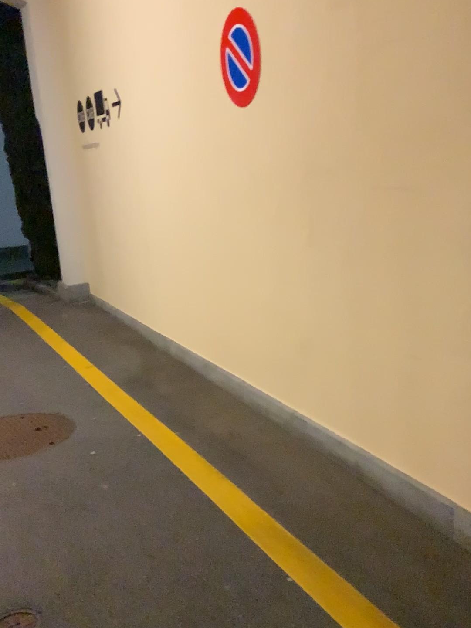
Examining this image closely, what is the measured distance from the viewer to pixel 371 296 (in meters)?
2.98

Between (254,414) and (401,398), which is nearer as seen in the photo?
(401,398)

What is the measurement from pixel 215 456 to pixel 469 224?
189cm

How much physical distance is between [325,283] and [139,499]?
134 cm

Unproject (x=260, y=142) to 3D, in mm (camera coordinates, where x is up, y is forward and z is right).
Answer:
(906, 3647, 133)

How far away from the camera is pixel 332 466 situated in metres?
3.40

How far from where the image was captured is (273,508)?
304 centimetres

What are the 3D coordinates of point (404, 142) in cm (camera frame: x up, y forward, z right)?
(64, 259, 64)

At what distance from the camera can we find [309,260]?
11.1 feet

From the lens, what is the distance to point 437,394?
268 centimetres

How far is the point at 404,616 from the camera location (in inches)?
89.4

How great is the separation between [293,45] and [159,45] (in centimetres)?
191

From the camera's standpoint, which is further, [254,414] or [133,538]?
[254,414]

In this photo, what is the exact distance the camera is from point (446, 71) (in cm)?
232

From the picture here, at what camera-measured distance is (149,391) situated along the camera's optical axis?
4779 millimetres

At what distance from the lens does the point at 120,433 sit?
4090mm

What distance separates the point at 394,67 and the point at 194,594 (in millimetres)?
2063

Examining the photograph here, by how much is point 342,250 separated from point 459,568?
4.58 feet

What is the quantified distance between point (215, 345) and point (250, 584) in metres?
2.35

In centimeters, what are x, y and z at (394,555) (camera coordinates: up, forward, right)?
(-90, 260, 60)
